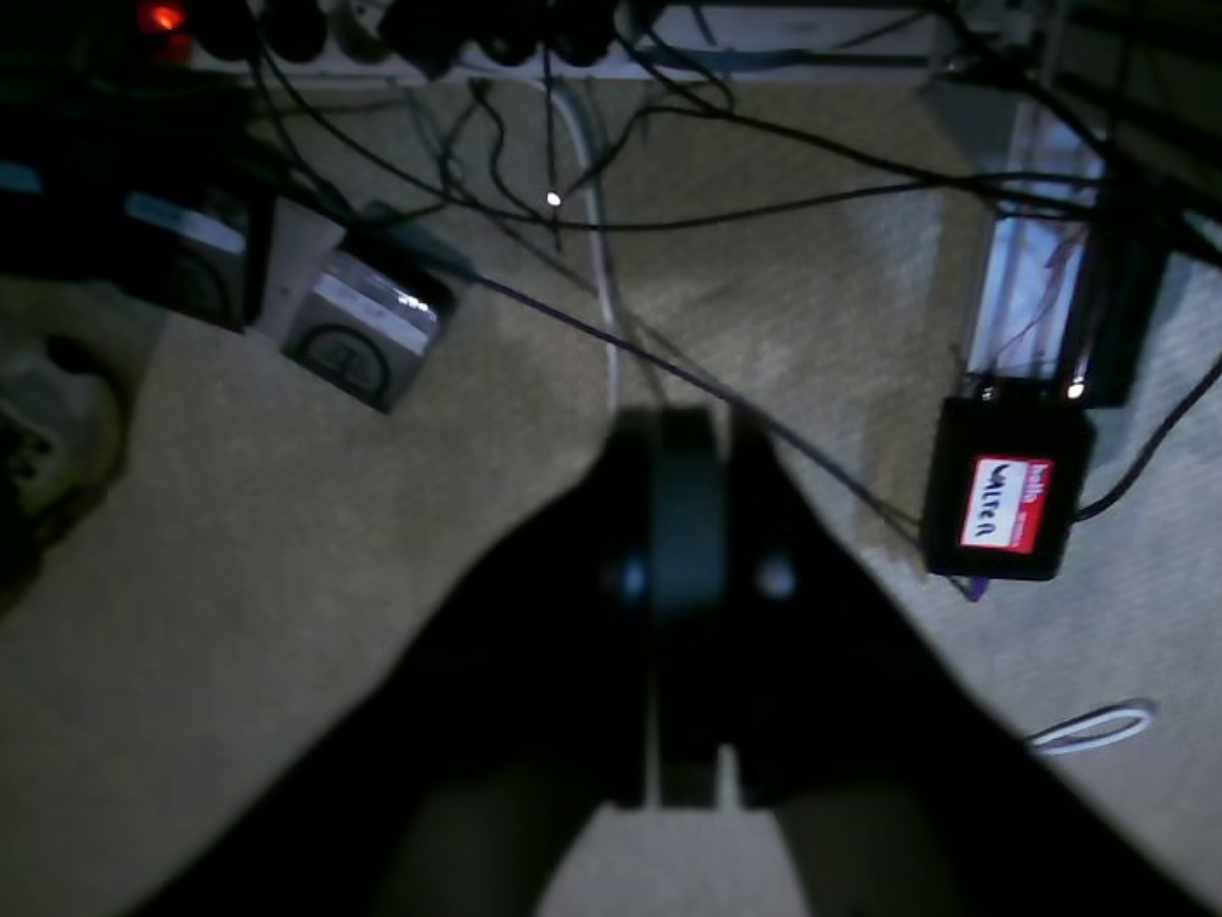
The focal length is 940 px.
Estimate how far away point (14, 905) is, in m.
1.048
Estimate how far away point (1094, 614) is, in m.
0.710
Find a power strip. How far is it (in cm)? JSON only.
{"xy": [370, 26], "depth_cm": 47.8}
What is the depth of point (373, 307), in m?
0.628
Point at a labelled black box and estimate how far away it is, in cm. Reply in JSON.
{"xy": [1007, 491], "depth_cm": 57.8}
